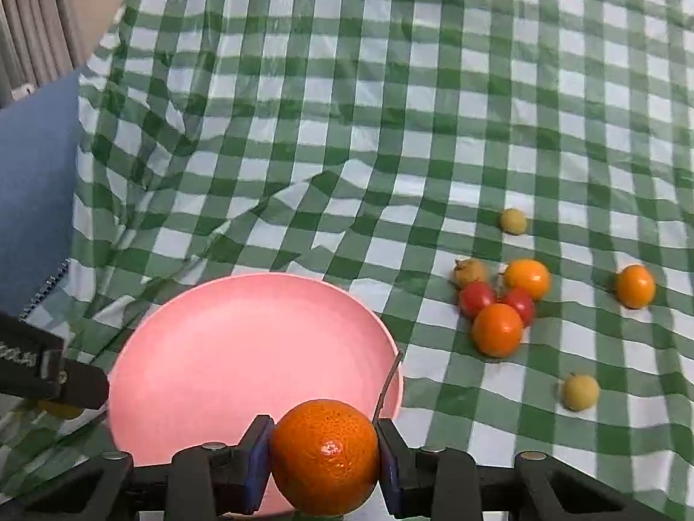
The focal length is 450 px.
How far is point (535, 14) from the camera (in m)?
0.375
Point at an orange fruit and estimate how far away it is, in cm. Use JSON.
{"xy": [324, 455], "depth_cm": 11.0}
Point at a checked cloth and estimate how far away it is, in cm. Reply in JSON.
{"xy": [334, 99], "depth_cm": 45.7}
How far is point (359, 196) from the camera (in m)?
0.428
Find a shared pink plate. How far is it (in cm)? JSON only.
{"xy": [236, 348], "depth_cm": 28.9}
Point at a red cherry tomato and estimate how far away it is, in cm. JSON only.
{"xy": [475, 296], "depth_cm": 30.1}
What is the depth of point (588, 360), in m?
0.270
